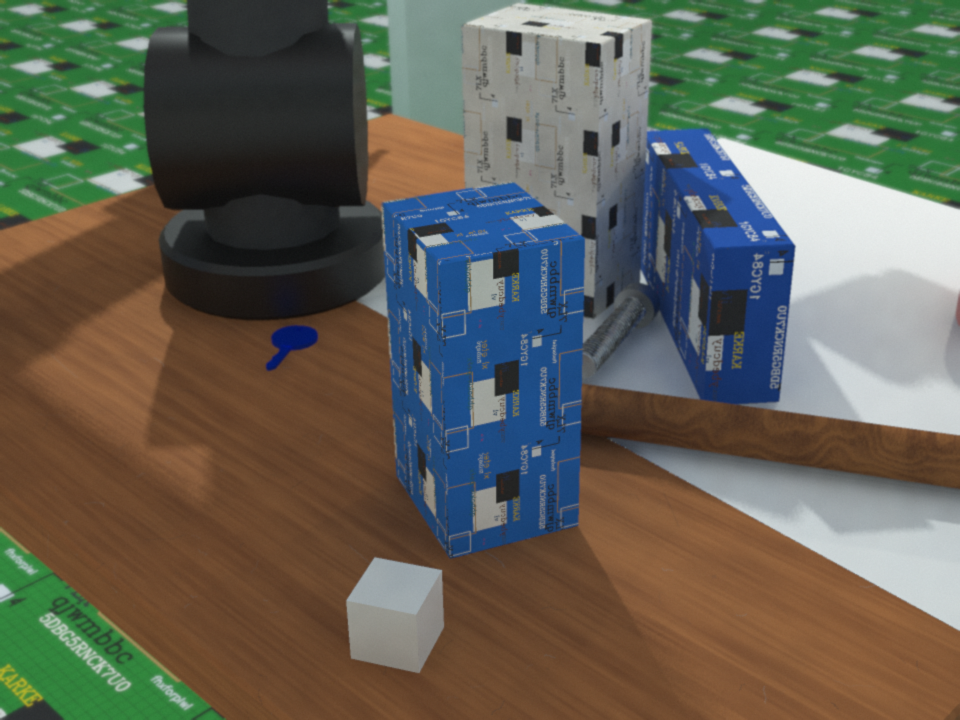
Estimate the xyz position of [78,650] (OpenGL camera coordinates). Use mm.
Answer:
(-497, -359, -1604)

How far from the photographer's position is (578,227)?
74.8cm

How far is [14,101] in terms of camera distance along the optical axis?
3.692 m

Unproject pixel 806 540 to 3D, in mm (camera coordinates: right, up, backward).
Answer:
(144, -80, -573)

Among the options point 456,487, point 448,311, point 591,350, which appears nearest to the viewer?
point 448,311

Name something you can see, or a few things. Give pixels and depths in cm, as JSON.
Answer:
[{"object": "bolt", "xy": [619, 325], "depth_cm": 72.2}]

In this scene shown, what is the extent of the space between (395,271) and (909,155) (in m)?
2.859

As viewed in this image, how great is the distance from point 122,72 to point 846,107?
84.01 inches

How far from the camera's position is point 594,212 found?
2.420ft

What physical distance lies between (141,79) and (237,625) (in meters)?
3.593

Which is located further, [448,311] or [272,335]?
[272,335]

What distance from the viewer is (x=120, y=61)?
4.058 m

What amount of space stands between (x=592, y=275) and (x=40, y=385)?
0.316m

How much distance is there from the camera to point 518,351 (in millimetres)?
531

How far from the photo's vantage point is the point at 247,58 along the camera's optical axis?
740 millimetres

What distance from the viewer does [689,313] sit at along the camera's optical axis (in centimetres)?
69.8

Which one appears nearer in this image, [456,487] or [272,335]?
[456,487]

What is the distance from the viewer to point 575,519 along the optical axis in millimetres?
583
